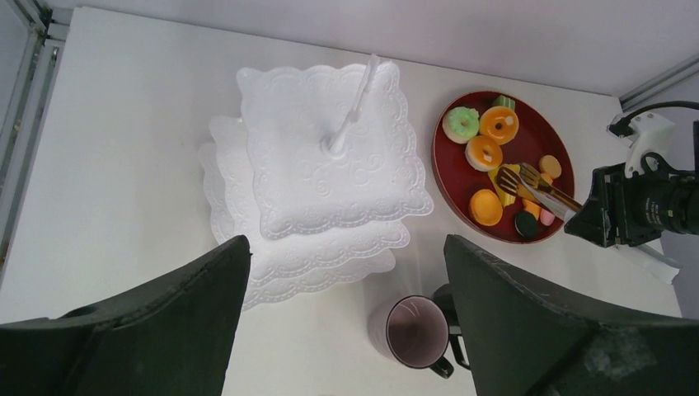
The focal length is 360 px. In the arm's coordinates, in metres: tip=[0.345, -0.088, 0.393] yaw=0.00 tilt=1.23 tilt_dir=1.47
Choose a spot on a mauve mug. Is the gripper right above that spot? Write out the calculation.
Mauve mug: at (409, 329)
Spot straight below the gripper: (278, 298)
Offset right in the image ~ 0.194 m
Offset up in the image ~ -0.042 m
Image right, in the arm's axes = (cos(yaw), sin(yaw)) = (cos(0.00), sin(0.00)) = (1.000, 0.000)
Image up, in the arm's axes = (-sin(yaw), cos(yaw)) = (0.000, 1.000)
Move = offset right * image right + offset up * image up = 0.194 * (1.000, 0.000) + (-0.042) * (0.000, 1.000) = (0.194, -0.042) m
Goal = tip + move = (0.345, -0.088) + (0.194, -0.042) = (0.539, -0.130) m
Distance to move = sqrt(0.194**2 + (-0.042)**2) = 0.198 m
Lined up (within 0.02 m)? 0.198 >= 0.02, so no
